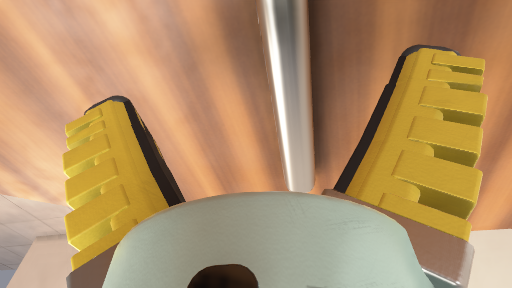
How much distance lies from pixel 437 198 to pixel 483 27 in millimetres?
126

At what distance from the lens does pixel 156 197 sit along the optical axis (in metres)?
0.075

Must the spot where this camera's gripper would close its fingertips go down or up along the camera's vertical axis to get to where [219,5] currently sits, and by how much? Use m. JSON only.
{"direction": "up", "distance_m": 0.051}

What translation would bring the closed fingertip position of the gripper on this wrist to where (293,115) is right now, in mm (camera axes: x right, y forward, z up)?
(17, 39, 1)

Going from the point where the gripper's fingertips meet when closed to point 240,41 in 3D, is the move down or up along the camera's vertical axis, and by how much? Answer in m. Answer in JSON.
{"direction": "up", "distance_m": 0.039}

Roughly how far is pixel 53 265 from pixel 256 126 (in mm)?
2189

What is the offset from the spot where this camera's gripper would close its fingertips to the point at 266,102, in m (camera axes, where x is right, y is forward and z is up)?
(0.004, 0.061, 0.012)

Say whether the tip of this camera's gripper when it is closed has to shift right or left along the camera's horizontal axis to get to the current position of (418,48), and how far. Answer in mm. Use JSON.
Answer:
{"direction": "right", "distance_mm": 51}

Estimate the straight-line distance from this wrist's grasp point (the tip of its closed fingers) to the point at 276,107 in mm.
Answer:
41

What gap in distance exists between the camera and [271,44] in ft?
0.423

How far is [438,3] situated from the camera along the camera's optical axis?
0.439 feet

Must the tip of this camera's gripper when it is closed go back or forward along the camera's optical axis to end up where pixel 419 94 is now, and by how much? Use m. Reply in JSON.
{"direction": "back", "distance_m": 0.036}

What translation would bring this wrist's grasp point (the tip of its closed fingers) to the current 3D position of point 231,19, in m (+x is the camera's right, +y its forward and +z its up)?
(-0.015, 0.025, 0.047)

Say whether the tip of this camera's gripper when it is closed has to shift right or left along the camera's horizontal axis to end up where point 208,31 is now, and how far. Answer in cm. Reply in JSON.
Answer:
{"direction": "left", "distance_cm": 2.7}

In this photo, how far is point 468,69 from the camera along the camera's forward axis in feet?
0.282

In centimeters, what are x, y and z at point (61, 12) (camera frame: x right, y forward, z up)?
(-9.5, 14.4, 6.4)

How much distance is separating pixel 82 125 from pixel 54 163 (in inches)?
6.36

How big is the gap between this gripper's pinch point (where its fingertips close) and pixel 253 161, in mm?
105

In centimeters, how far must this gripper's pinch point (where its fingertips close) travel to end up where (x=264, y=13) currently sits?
4.0

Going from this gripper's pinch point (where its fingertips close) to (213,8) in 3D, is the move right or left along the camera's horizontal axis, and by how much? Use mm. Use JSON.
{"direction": "left", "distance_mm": 23}
